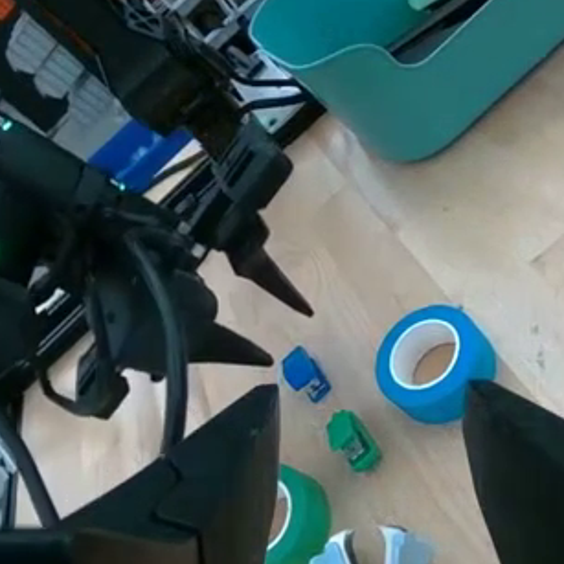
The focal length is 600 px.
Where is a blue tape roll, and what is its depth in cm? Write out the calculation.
Pixel: (434, 326)
Edges: (397, 406), (471, 320)
Size in pixels = sqrt((471 - 397)^2 + (406 - 320)^2) = 113 px
Real size ≈ 6.1 cm
Depth = focal length * real size / size in pixels = 600 * 6.1 / 113 = 32.4 cm
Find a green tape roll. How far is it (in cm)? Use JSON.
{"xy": [304, 522], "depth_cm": 31.9}
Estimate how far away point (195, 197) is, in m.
0.622
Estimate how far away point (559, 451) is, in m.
0.076
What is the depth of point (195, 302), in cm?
27.4
